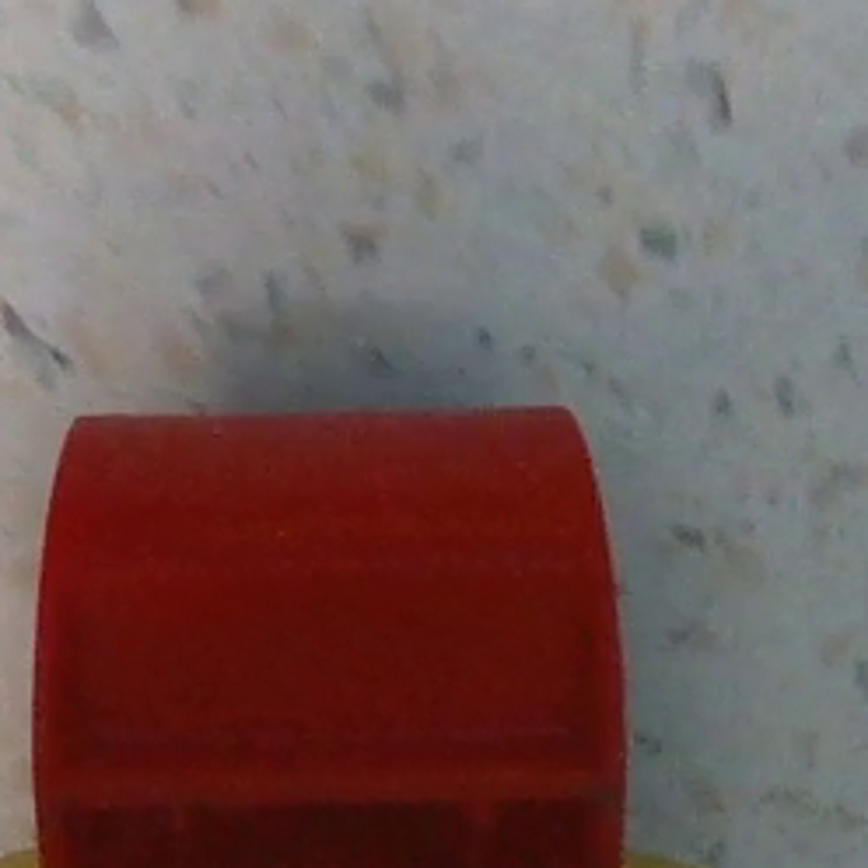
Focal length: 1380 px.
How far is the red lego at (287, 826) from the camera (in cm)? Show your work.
Real span ≈ 3.1 cm
Endpoints: (40, 826), (617, 826)
Span in pixels = 617 - 40 = 577 px
Depth = focal length × real span / span in pixels = 1380 × 3.1 / 577 = 7.4 cm
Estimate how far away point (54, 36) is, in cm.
9.5
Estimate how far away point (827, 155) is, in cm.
9.7
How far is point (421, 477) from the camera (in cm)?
8.0
